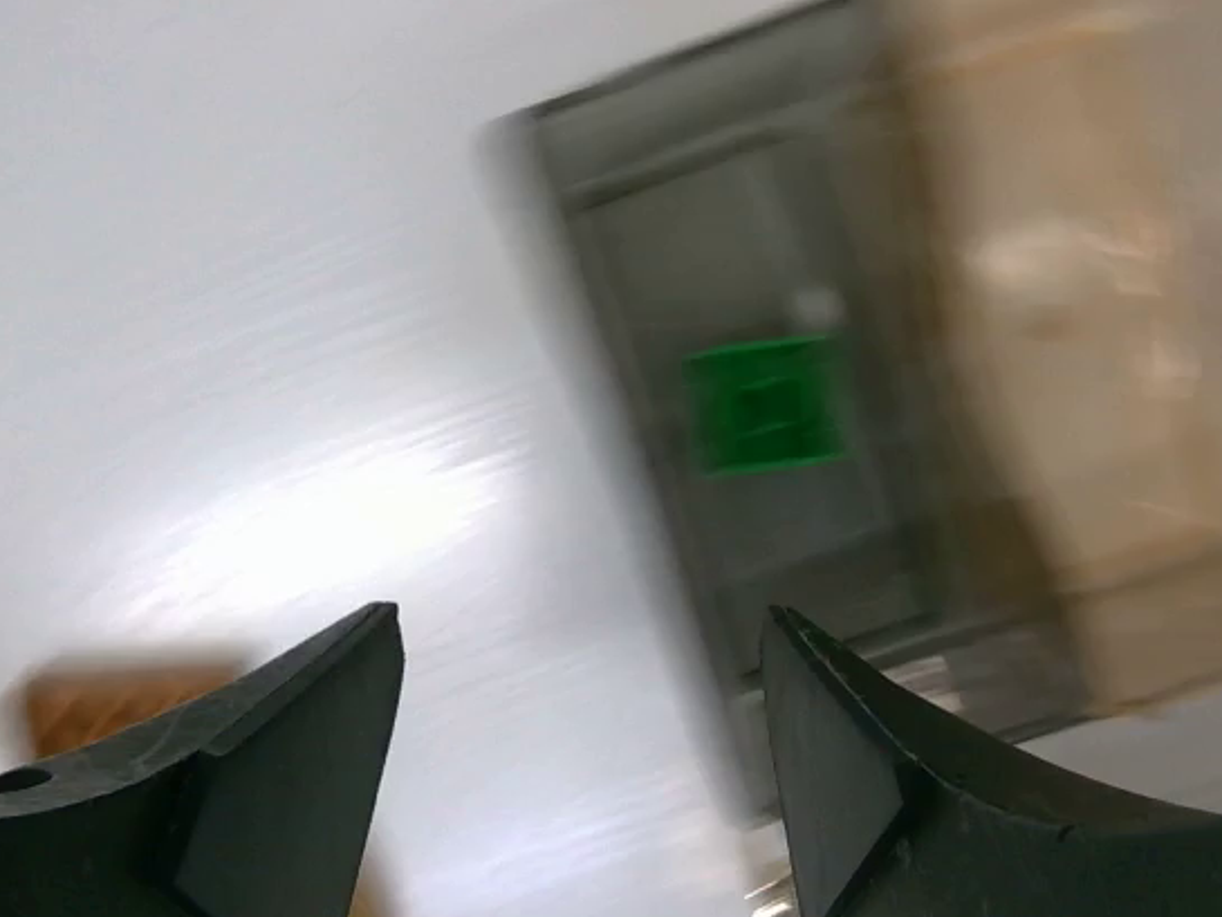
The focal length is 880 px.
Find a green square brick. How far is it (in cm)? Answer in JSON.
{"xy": [763, 395], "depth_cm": 23.9}
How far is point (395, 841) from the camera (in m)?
0.266
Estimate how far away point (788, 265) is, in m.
0.236
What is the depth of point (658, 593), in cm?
25.2
